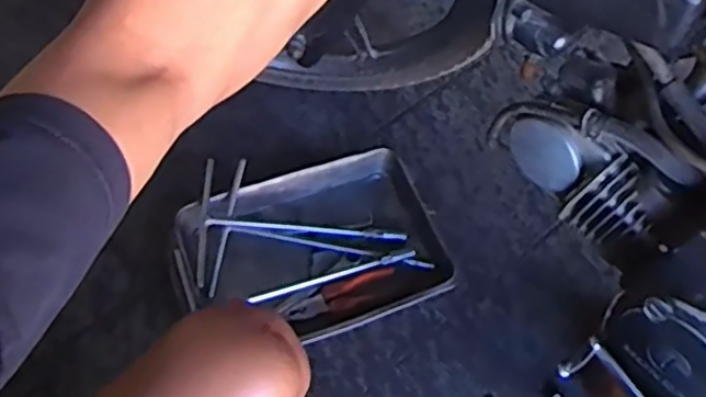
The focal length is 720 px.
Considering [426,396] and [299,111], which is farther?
[299,111]

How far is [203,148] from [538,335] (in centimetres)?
54.9

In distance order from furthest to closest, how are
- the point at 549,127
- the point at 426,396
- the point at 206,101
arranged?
the point at 426,396, the point at 549,127, the point at 206,101

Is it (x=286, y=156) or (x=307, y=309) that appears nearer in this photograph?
(x=307, y=309)

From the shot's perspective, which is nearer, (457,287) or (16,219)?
(16,219)

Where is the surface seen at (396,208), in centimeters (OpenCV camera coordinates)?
(6.2, 1.5, 102.5)

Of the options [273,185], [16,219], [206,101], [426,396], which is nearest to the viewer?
[16,219]

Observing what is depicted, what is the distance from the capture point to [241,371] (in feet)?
1.514

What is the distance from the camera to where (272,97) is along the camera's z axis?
1128 mm

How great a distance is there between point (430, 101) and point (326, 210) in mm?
265

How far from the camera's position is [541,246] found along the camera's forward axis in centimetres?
101.9

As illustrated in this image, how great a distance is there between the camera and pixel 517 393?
0.898 metres

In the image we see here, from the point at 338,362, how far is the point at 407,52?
1.476 feet

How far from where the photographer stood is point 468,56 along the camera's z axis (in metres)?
0.987

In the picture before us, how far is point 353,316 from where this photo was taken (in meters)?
0.915

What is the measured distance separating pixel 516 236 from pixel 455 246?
9.0 cm

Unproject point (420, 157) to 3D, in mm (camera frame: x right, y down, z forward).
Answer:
(101, -62, 1079)

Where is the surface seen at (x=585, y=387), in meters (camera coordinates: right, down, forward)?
(0.294, 0.238, 0.907)

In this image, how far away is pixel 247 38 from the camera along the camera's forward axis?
378 mm

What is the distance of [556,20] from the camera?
1.870 ft

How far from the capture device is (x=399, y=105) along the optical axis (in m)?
1.143

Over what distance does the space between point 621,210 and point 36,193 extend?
525 millimetres

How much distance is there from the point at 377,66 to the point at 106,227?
2.670ft
